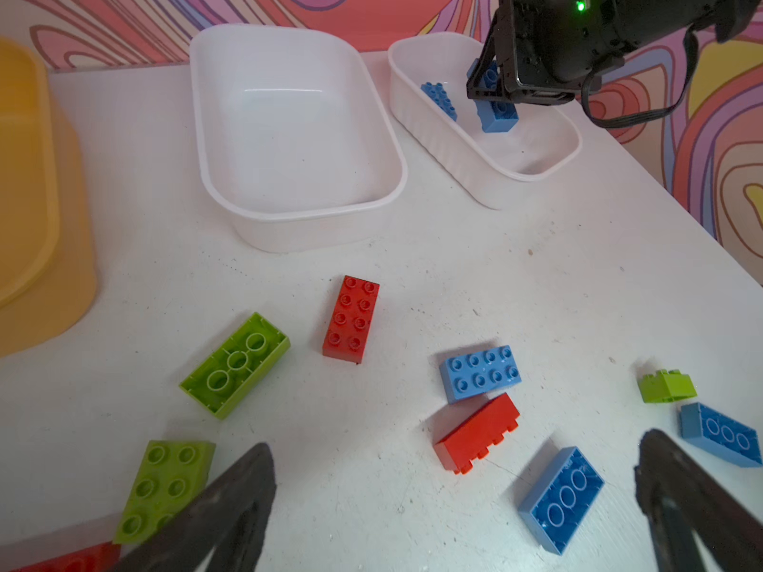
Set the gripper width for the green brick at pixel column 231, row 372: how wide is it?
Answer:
1.4 in
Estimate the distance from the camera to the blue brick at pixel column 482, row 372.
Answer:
10.7 in
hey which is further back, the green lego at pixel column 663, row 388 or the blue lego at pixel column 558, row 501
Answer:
the green lego
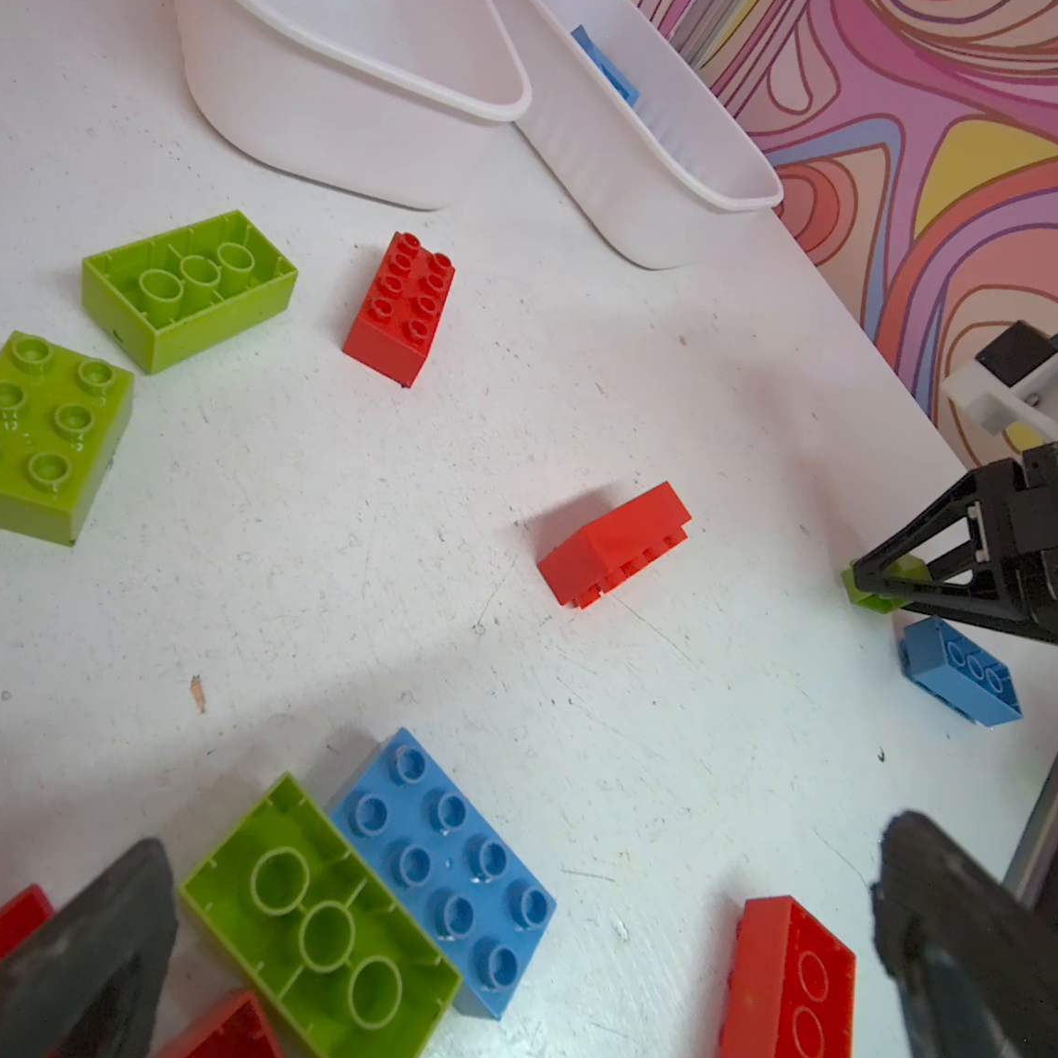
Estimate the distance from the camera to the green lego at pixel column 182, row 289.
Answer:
8.1 in
